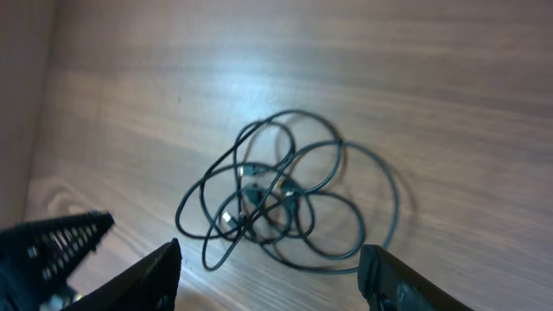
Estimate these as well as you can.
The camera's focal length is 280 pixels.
From this vantage point, how far off is pixel 459,15, in cm? Answer in JSON.
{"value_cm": 33.4}

Pixel 516,276 vs pixel 212,25: is the first one nearer the camera? Answer in JSON.
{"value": true}

Pixel 327,236 farther than pixel 485,135 by, in cm? Answer in JSON.
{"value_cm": 7.8}

whats closer to the camera pixel 173,194 or pixel 61,45
Answer in JSON.
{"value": "pixel 173,194"}

Estimate the distance that separates pixel 516,276 and pixel 173,194. [cm] Answer in JSON.
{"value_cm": 51.3}

